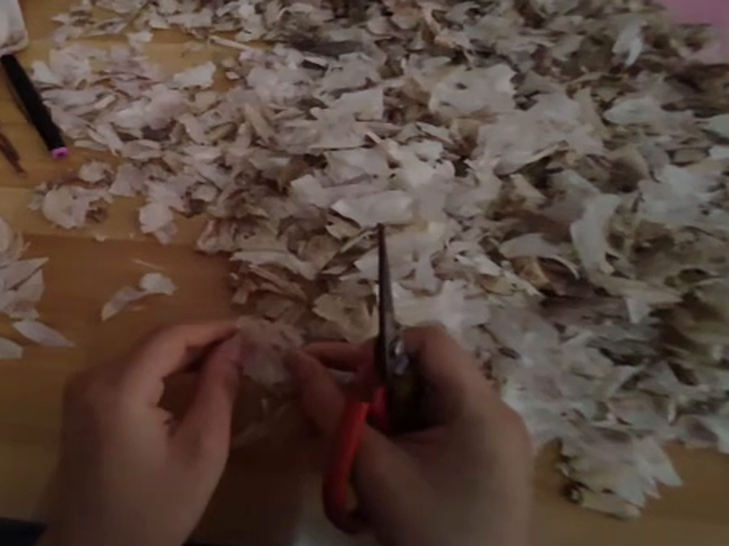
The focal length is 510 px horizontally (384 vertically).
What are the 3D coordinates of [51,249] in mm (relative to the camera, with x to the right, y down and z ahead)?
(-199, -9, 301)

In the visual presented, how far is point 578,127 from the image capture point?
40.2cm

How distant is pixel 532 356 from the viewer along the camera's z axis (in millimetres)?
353

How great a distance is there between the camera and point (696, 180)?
0.424 metres

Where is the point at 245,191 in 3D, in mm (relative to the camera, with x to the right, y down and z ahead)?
(-76, -69, 346)

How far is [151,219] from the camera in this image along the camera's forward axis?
12.46 inches

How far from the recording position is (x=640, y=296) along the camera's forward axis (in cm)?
35.5

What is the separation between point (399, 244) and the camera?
33.1cm

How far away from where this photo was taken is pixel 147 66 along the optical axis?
36.2cm

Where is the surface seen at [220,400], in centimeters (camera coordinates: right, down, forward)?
(-6.0, 7.1, 23.2)

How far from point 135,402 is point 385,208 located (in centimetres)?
20.5

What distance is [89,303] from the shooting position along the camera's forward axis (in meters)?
0.299

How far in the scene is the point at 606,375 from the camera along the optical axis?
0.361m
